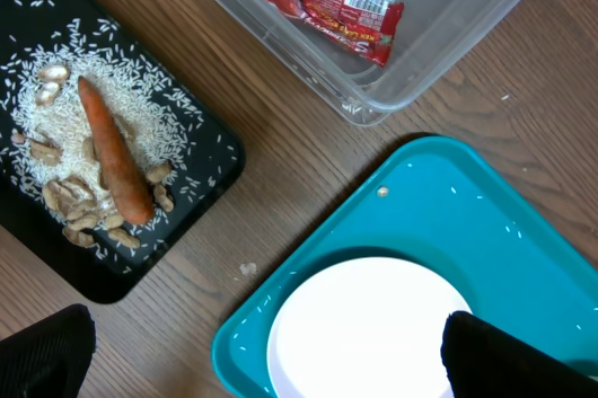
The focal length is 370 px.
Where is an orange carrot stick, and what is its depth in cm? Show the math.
Location: (126, 184)
Edge pixels: (78, 83), (145, 223)
Apparent span = sqrt((145 - 78)**2 + (223 - 83)**2) = 155 px
True span ~ 12.8 cm
Distance from the camera = focal length * true span / apparent span = 370 * 12.8 / 155 = 30.6 cm
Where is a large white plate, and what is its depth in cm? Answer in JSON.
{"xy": [357, 329], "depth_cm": 33.3}
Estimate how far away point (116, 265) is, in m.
0.338
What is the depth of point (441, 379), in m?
0.337
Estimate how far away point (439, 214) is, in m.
0.317
